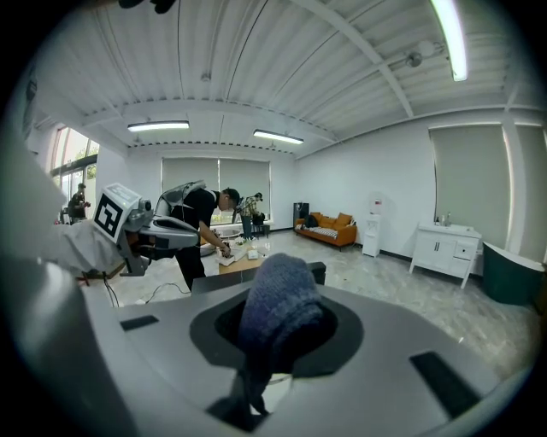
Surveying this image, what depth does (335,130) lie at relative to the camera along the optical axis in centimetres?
255.8

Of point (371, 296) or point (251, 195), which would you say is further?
point (251, 195)

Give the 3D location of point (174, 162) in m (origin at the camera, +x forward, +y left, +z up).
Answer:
(2.964, 3.034, 1.594)

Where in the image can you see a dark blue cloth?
(278, 317)

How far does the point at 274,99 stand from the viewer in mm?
1645

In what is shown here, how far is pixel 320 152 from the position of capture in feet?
11.491

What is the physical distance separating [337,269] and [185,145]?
4.632m

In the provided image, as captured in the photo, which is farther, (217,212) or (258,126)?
(217,212)

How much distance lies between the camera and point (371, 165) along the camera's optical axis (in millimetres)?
2307

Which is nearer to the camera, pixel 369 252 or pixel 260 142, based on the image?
pixel 369 252

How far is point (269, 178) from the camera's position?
4216 mm

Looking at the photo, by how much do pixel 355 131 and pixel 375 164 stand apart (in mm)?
854

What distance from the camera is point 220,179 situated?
142.65 inches

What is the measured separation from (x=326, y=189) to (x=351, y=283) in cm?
260.5

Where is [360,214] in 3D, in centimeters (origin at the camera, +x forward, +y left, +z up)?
(268.6, -184.7, 6.6)

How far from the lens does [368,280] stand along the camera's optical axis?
153.0 centimetres

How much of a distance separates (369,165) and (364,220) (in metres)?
1.229

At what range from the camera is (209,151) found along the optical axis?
3.206 metres
